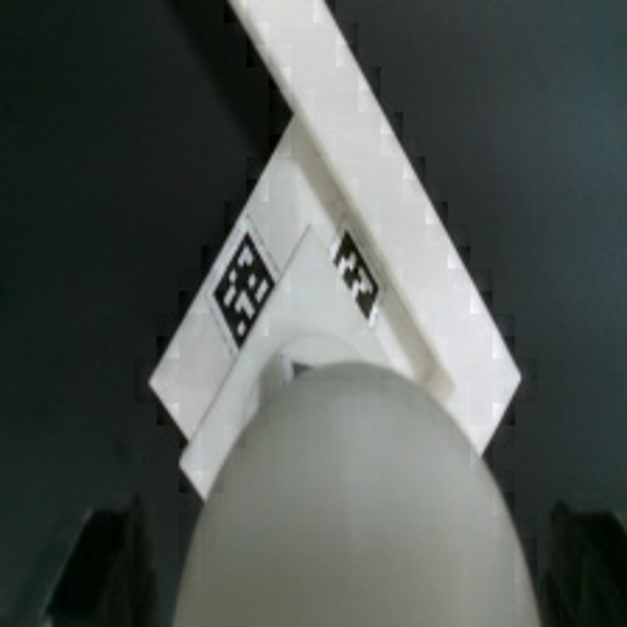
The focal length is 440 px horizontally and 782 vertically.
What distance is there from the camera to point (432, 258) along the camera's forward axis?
17.0cm

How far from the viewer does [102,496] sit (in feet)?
0.630

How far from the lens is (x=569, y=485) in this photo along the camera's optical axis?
0.721 ft

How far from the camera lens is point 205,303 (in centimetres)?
17.8

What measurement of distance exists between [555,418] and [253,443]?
0.627ft

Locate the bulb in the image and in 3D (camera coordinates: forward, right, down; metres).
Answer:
[337, 491], at (0.069, 0.003, 0.016)

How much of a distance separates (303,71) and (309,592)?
11.4cm

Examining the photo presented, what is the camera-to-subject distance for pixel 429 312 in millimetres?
173

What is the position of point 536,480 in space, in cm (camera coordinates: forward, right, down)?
(21.7, 10.7, 4.7)

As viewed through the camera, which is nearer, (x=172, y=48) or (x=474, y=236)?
(x=172, y=48)

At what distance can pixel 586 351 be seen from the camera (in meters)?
0.214

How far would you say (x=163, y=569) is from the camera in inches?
7.81

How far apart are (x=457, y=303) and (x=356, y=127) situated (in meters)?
0.056

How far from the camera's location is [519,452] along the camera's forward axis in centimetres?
21.5

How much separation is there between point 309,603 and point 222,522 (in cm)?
1.5

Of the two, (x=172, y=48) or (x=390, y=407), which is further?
(x=172, y=48)

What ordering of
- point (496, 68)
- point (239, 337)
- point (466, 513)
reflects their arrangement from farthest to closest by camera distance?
point (496, 68)
point (239, 337)
point (466, 513)

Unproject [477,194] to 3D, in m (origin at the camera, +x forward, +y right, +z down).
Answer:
(0.200, 0.072, -0.029)
